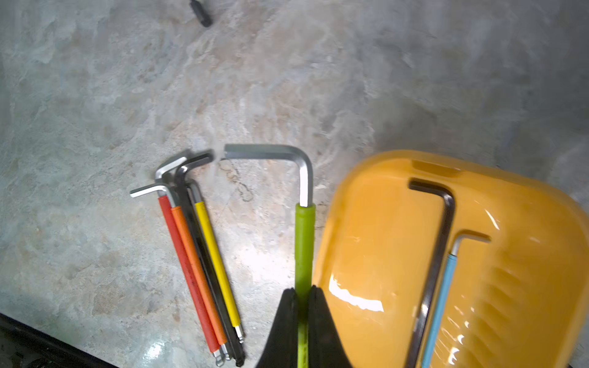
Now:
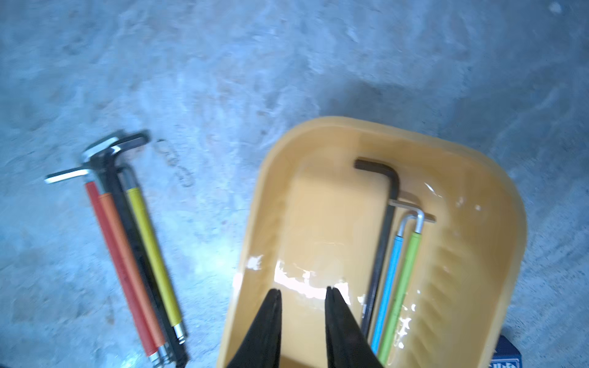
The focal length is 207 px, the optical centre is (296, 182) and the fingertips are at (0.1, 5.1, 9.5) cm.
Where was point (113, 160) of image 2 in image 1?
[183, 177]
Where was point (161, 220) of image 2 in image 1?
[223, 231]
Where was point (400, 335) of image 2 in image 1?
[452, 351]
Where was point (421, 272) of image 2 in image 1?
[475, 290]
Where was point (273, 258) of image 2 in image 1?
[329, 270]
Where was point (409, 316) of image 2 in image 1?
[461, 333]
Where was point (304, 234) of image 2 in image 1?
[358, 249]
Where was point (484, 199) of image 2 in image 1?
[548, 226]
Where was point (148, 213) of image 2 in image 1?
[212, 225]
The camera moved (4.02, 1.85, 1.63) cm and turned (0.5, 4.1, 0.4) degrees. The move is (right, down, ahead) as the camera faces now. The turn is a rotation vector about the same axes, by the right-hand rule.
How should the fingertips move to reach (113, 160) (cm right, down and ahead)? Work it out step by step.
Same point in image 1: (183, 177)
Lens distortion: small
Corrected for the turn = (183, 177) rotated by (-0.5, -4.1, -0.4) degrees = (163, 180)
Parallax in x = 163 - 113 = 50 px
Pixels from centre = 163 - 296 = -133 px
Depth = (focal length × move right - pixels from centre × move ahead) / parallax = (207 × 4.02 - (-133) × 1.63) / 50 = (832.14 - (-216.79)) / 50 = 1048.93 / 50 = 21.0 cm
Right of the camera = (x - centre x) × depth / focal length = (113 - 296) × 21.0 / 207 = -18.6 cm
Down from the camera = (y - centre y) × depth / focal length = (160 - 182) × 21.0 / 207 = -2.2 cm
Offset = (right, down, depth) - fingertips = (-18.6, -2.2, 21.0) - (0.1, 5.1, 9.5) = (-18.7, -7.3, 11.5) cm
Between the fingers? no
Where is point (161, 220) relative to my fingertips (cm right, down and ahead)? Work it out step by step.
Same point in image 1: (223, 231)
Lens distortion: small
Corrected for the turn = (223, 231) rotated by (-0.5, -4.1, -0.4) degrees = (206, 235)
Parallax in x = 206 - 161 = 45 px
Pixels from centre = 206 - 296 = -90 px
Depth = (focal length × move right - pixels from centre × move ahead) / parallax = (207 × 4.02 - (-90) × 1.63) / 45 = (832.14 - (-146.7)) / 45 = 978.84 / 45 = 21.8 cm
Right of the camera ≈ -14.2 cm
Down from the camera ≈ 3.8 cm
Offset = (right, down, depth) - fingertips = (-14.2, 3.8, 21.8) - (0.1, 5.1, 9.5) = (-14.3, -1.3, 12.3) cm
Between the fingers? no
